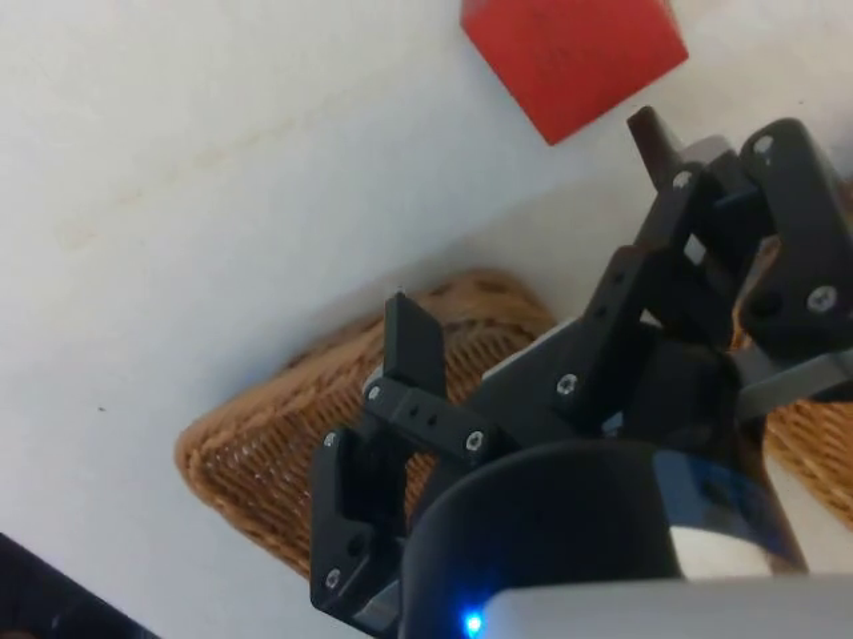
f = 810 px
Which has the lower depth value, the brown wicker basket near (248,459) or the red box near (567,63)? The red box.
